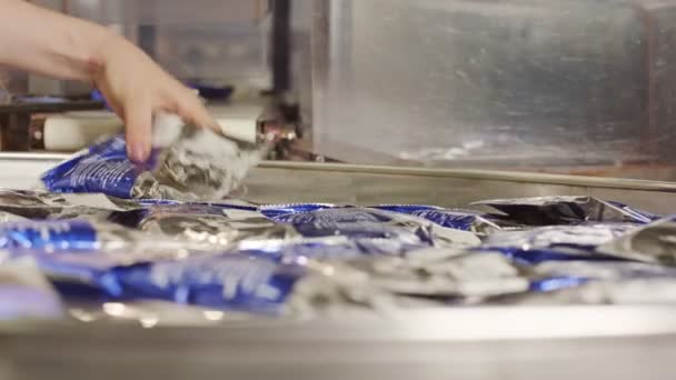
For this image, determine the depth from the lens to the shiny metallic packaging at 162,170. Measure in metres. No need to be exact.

I'd say 1.11 metres.

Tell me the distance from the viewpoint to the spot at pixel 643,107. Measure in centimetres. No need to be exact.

Its depth is about 144 centimetres.

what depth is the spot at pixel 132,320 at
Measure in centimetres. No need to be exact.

69 centimetres from the camera.

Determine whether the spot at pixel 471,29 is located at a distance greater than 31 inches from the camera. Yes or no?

yes

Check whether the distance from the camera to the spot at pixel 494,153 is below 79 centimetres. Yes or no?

no

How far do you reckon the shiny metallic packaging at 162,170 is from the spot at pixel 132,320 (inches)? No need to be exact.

Looks like 17 inches.

